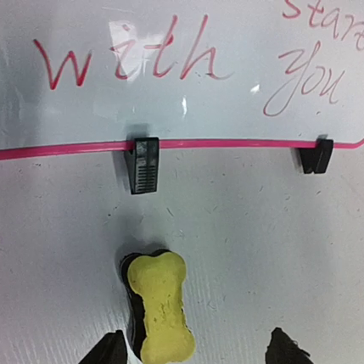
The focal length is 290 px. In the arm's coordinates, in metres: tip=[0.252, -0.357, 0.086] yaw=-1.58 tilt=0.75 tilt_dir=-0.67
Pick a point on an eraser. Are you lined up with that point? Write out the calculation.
Eraser: pixel (159, 309)
Where the gripper would land if lowered vertically: (136, 301)
Offset right in the image ~ 0.012 m
Offset up in the image ~ -0.005 m
Image right, in the arm's axes = (cos(yaw), sin(yaw)) = (cos(-1.58), sin(-1.58)) = (-0.009, -1.000)
Image up, in the arm's axes = (-sin(yaw), cos(yaw)) = (1.000, -0.009)
Move = offset right * image right + offset up * image up = 0.012 * (-0.009, -1.000) + (-0.005) * (1.000, -0.009) = (-0.005, -0.012) m
Goal = tip + move = (0.252, -0.357) + (-0.005, -0.012) = (0.247, -0.369) m
Length of the move = sqrt((-0.005)**2 + (-0.012)**2) = 0.013 m
Lined up (within 0.02 m)? 0.013 < 0.02, so yes
